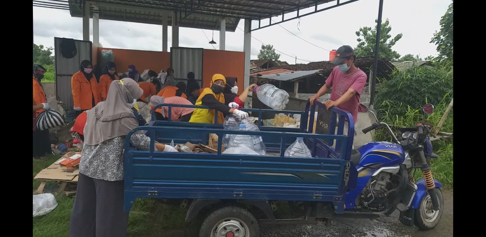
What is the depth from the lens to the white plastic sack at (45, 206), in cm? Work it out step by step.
Opposite edges: (32, 204), (58, 204)
Real size across the view ~ 27.7 cm
Size in pixels = 58 - 32 = 26 px
Focal length ~ 320 px
Depth = focal length * real size / size in pixels = 320 * 27.7 / 26 = 340.9 cm
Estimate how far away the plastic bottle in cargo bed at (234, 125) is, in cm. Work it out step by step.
Opposite edges: (236, 116), (225, 147)
Real size across the view ~ 35.8 cm
Size in pixels = sqrt((236 - 225)**2 + (147 - 116)**2) = 33 px
Depth = focal length * real size / size in pixels = 320 * 35.8 / 33 = 347.2 cm
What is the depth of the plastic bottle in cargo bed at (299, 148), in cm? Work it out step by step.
Opposite edges: (284, 154), (311, 154)
Real size across the view ~ 26.2 cm
Size in pixels = 311 - 284 = 27 px
Depth = focal length * real size / size in pixels = 320 * 26.2 / 27 = 310.5 cm
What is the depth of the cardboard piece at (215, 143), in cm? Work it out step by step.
Opposite edges: (217, 134), (217, 151)
Real size across the view ~ 17.7 cm
Size in pixels = 151 - 134 = 17 px
Depth = focal length * real size / size in pixels = 320 * 17.7 / 17 = 333.2 cm
